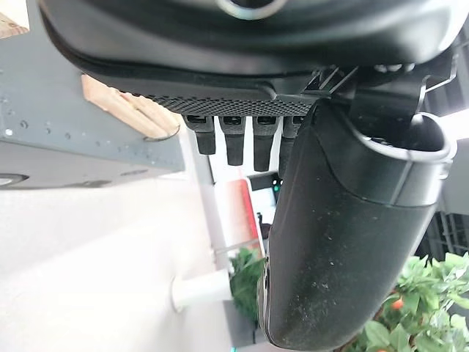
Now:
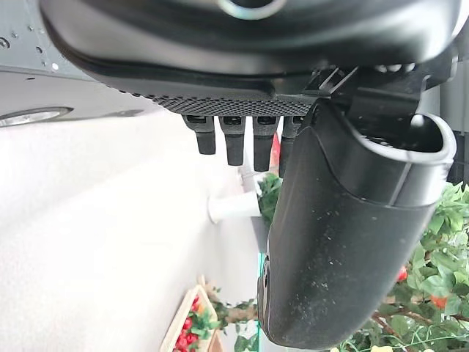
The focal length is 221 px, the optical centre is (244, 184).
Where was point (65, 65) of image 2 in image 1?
[21, 131]
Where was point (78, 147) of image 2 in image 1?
[27, 217]
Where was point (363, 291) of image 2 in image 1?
on the gripper
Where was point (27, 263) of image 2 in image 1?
out of view
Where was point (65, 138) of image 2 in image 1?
[14, 208]
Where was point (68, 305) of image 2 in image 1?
out of view
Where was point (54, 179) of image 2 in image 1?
out of view
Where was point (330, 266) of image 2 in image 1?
on the gripper
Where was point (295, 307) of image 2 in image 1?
on the gripper
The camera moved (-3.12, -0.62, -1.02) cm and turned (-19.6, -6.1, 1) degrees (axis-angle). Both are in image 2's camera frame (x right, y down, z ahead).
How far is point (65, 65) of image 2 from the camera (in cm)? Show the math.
In image 1: (21, 131)
Lens distortion: small
Corrected for the turn = (21, 131) rotated by (19.6, 6.1, -1) degrees = (35, 55)
Parallax in x = 35 - 65 = -30 px
Pixels from centre = 35 - 244 = -209 px
Depth = (focal length * move right - pixels from centre * move ahead) / parallax = (221 * (-3.12) - (-209) * (-1.02)) / (-30) = (-689.52 - 213.18) / (-30) = -902.7 / (-30) = 30.1 cm
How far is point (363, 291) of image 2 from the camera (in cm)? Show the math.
In image 1: it moves with the camera, so can't triangulate
Estimated depth ≈ 6.6 cm
